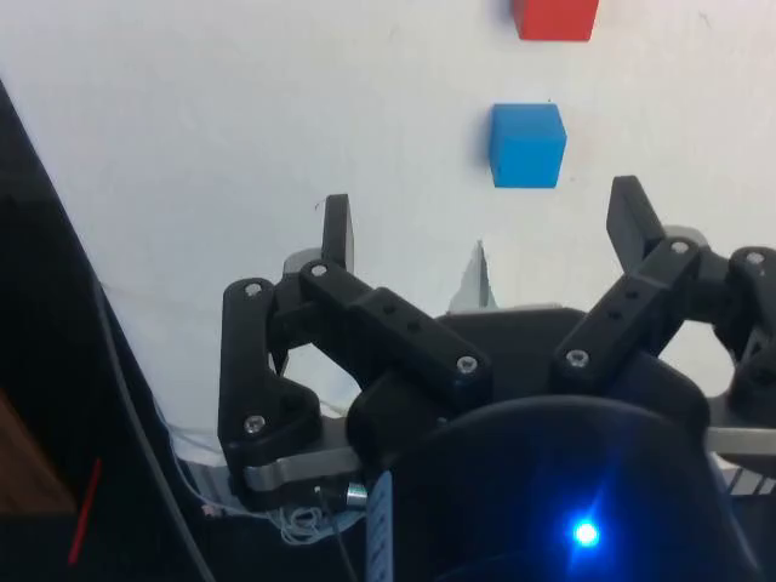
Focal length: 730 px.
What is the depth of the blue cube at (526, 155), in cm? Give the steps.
True size ≈ 6.8 cm
Endpoints: (526, 103), (526, 188)
Size in pixels = 188 - 103 = 85 px
Distance from the camera = focal length · true size / size in pixels = 730 · 6.8 / 85 = 58.4 cm
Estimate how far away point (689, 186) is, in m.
0.654
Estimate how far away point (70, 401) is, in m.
1.198
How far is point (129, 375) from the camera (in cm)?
86.0
